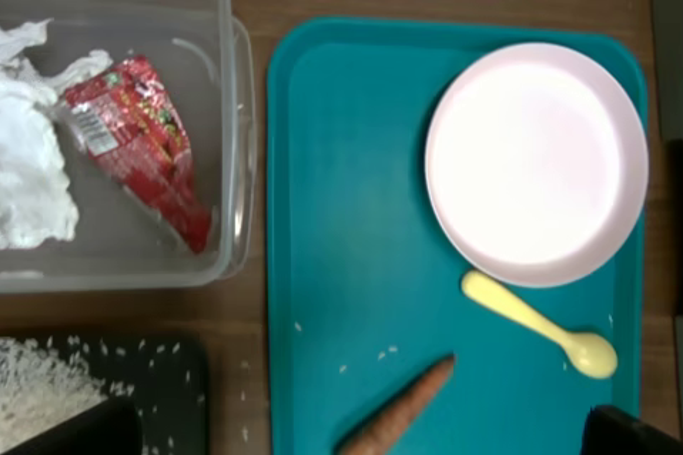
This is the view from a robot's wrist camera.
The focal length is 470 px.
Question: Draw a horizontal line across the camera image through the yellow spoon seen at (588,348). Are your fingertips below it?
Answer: Yes

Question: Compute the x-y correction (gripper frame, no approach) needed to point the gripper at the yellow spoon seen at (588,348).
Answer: 18.5 centimeters right; 16.3 centimeters down

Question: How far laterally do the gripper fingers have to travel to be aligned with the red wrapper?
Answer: 15.9 centimeters left

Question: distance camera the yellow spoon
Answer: Around 38.1 centimeters

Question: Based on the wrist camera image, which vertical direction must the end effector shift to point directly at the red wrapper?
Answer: Up

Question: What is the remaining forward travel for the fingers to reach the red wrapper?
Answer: Around 24.5 centimeters

